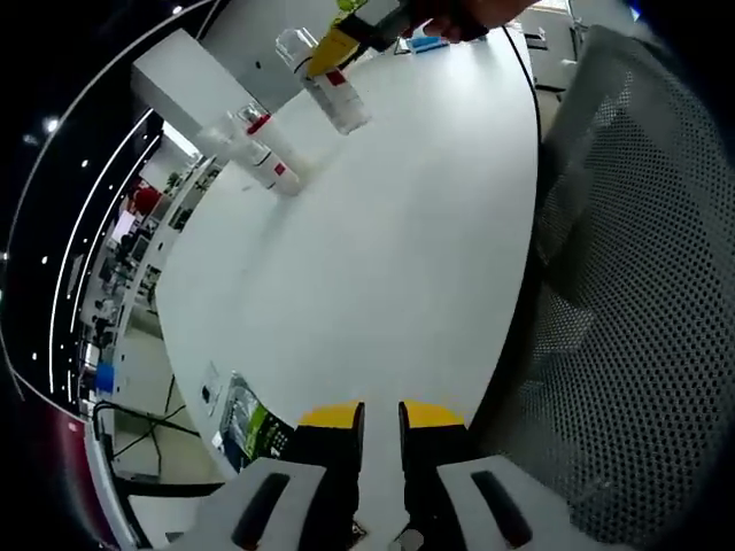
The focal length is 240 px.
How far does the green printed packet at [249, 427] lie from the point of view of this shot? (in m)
I'd say 0.199 meters.

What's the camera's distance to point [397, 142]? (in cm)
The camera is 28.4 centimeters from point [397, 142].

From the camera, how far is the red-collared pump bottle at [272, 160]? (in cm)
It's roughly 29.0 centimeters from the lens.

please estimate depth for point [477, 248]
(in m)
It's 0.177 meters away.

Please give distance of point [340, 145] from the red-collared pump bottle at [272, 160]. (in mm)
It's about 122 millimeters.

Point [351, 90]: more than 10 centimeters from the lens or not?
Yes.

